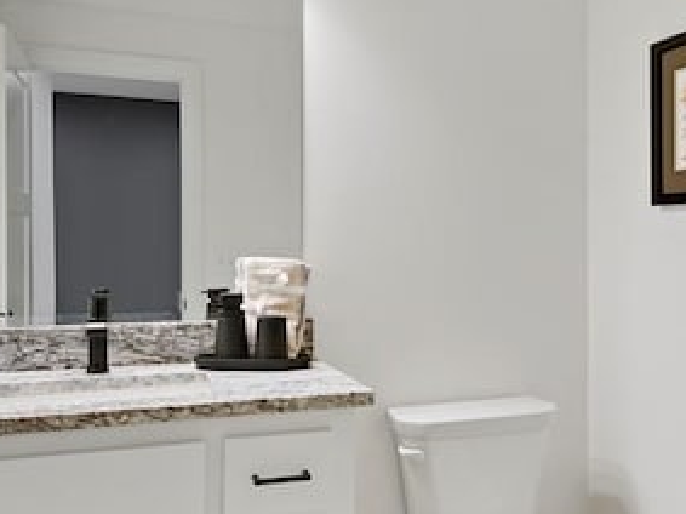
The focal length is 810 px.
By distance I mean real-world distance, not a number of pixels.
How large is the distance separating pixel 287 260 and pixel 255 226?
5.5 inches

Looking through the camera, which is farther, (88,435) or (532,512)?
(532,512)

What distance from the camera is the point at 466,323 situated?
233cm

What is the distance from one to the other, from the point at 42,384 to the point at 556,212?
1460 mm

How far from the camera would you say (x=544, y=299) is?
7.86 feet

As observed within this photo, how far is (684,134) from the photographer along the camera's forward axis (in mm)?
1999

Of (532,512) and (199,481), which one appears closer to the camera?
(199,481)

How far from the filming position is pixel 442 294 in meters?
2.31

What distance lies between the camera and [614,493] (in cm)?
231

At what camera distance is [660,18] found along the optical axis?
82.5 inches

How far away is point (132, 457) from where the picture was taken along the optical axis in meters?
1.53

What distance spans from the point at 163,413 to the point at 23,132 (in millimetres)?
905

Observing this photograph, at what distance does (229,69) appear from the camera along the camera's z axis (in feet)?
7.10

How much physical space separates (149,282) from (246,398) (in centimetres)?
64

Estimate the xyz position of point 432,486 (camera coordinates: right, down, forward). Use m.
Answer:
(0.24, 0.59, 2.10)

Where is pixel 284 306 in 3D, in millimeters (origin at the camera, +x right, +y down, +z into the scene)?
(-137, 122, 2045)

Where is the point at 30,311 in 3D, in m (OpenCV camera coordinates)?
(-0.74, 0.13, 2.06)

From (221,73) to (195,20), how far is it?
0.49 ft

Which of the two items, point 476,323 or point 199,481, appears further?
point 476,323

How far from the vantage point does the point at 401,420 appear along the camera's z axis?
83.6 inches

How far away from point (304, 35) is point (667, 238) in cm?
112
